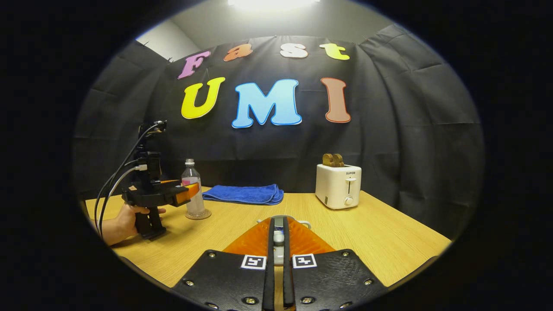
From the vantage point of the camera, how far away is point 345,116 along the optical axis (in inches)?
12.99

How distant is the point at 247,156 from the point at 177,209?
227 millimetres

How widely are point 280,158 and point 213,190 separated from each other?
7.61 inches

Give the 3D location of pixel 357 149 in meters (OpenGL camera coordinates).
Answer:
(0.216, 0.030, -0.325)

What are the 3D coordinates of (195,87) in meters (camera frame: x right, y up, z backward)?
(-0.306, 0.303, -0.384)

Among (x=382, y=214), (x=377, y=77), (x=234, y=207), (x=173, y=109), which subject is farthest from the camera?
(x=173, y=109)

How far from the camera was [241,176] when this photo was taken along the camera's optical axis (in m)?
0.360

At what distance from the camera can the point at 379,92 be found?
30.4cm

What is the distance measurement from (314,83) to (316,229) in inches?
16.16

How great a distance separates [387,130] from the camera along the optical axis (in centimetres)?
29.5

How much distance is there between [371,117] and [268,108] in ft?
0.987

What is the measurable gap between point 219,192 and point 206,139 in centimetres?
18.3

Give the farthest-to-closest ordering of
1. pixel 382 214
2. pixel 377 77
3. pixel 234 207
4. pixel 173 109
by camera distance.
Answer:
1. pixel 173 109
2. pixel 377 77
3. pixel 234 207
4. pixel 382 214

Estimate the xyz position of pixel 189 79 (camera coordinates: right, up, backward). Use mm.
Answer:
(-376, 389, -405)

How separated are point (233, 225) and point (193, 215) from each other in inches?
3.04

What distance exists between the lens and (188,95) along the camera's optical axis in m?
0.379

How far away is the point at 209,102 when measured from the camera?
1.193 feet

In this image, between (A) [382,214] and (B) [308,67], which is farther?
(B) [308,67]

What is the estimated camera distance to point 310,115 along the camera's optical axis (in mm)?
337

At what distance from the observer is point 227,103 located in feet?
1.190

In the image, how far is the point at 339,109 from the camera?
1.087ft

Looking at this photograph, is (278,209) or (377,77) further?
(377,77)

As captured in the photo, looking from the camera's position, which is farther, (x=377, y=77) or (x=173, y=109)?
(x=173, y=109)
